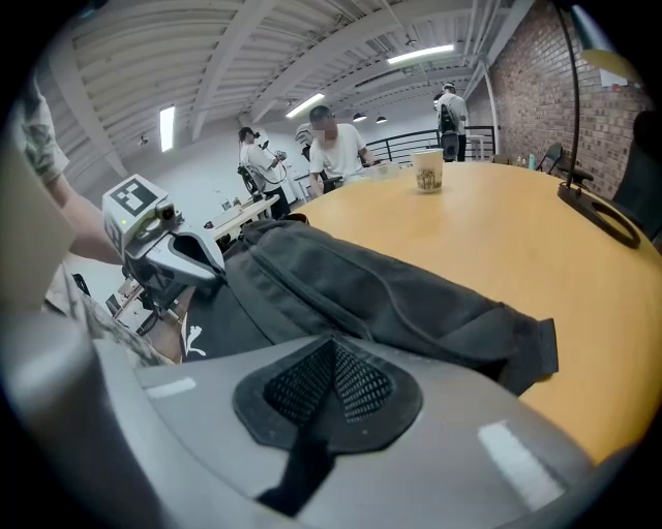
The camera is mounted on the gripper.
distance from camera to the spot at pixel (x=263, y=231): 262 millimetres
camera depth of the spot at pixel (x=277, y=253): 155 millimetres
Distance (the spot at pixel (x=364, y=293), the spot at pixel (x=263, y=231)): 225 millimetres
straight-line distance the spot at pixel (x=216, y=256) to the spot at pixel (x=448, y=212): 353 millimetres
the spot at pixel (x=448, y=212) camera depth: 212 millimetres
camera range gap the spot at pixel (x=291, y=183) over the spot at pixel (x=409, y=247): 4282 millimetres
